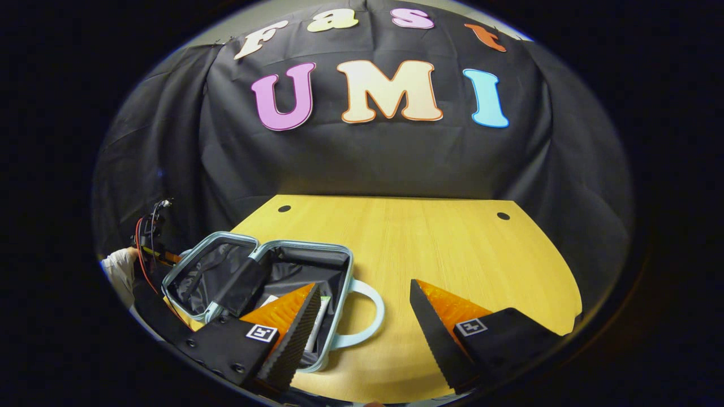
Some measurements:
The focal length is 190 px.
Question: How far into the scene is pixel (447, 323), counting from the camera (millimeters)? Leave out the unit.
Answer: 76

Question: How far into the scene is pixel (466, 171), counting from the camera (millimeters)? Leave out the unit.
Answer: 637

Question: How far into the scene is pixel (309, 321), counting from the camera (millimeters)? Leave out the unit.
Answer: 103

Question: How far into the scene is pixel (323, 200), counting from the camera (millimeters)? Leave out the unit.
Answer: 744

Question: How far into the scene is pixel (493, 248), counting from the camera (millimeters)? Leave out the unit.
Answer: 428

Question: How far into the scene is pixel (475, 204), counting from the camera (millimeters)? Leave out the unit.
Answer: 664

